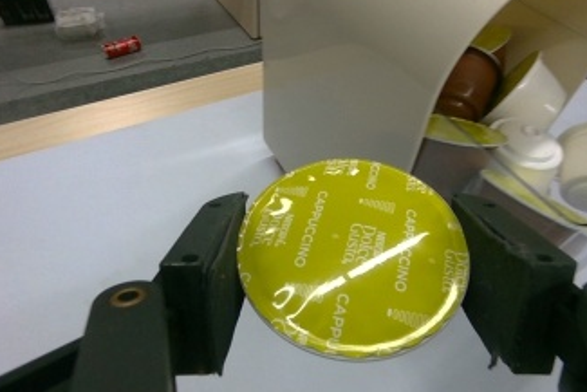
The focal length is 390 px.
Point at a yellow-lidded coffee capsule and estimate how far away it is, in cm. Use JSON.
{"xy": [354, 261], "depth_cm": 7.7}
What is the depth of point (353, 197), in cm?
8.5
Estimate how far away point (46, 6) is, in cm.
170.0
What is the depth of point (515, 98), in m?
0.210
